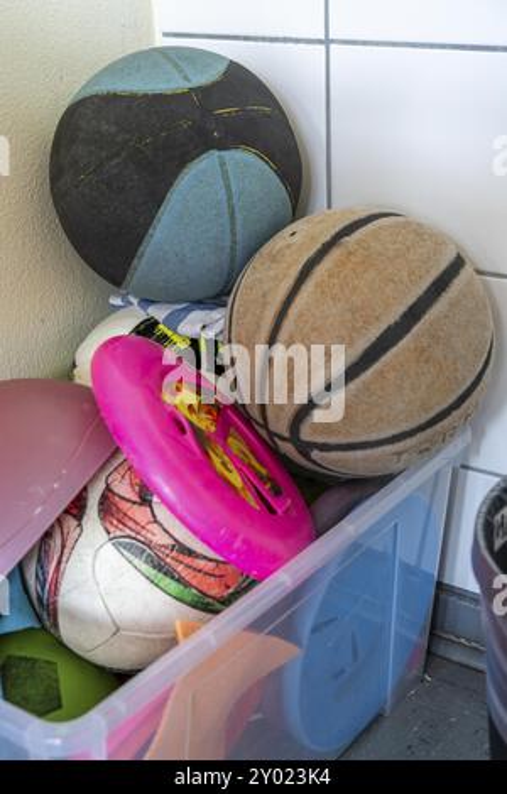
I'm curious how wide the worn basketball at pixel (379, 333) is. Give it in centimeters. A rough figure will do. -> 24 centimeters
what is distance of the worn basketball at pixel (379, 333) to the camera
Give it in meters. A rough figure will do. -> 1.29 meters
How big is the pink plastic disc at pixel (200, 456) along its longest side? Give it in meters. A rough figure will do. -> 0.25 meters
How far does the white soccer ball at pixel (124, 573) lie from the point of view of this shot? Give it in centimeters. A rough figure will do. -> 128 centimeters
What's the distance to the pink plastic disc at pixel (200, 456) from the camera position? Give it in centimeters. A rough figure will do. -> 129 centimeters
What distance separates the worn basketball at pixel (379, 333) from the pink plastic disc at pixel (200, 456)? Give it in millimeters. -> 190 millimeters
